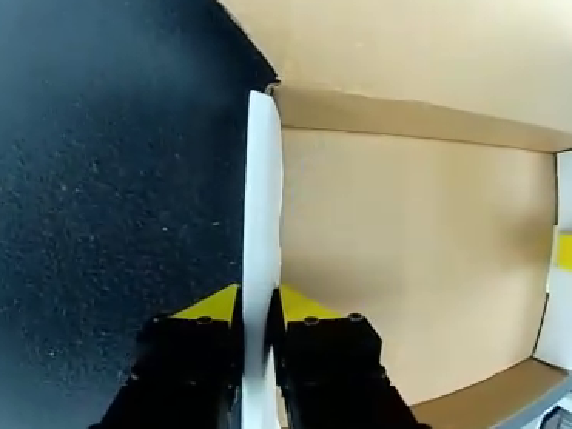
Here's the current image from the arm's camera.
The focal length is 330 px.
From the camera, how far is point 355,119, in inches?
4.4 in.
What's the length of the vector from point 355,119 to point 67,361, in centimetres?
15.5 cm.
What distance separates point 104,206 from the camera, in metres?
0.107 m.
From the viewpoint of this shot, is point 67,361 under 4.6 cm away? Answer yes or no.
No.
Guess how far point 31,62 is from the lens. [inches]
3.7 in.
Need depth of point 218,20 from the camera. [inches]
4.3 in.
